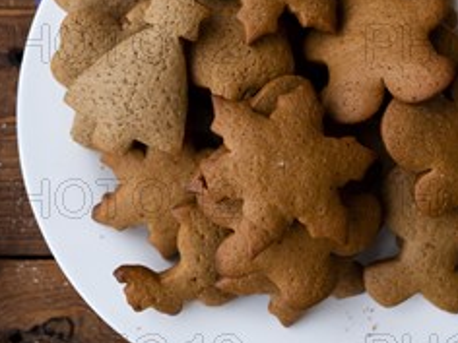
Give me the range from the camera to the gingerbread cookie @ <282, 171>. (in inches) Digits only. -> 27.6
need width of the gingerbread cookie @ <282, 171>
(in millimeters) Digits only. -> 75
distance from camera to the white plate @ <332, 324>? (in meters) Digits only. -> 0.765
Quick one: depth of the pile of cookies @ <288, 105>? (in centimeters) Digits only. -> 70.8
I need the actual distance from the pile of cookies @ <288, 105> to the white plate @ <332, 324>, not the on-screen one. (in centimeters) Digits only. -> 12.3
